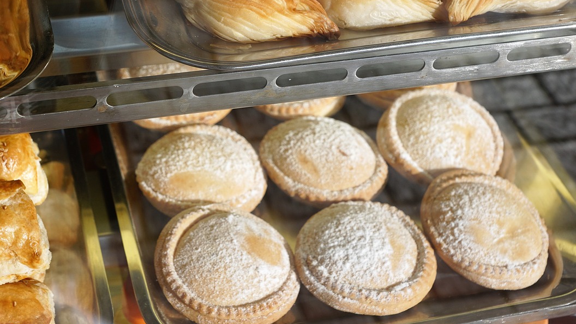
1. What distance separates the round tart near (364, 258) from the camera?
66.7 cm.
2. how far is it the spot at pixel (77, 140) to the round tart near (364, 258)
27.0 cm.
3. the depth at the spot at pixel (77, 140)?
76.7 cm.
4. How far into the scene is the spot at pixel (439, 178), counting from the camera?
74.1 cm.
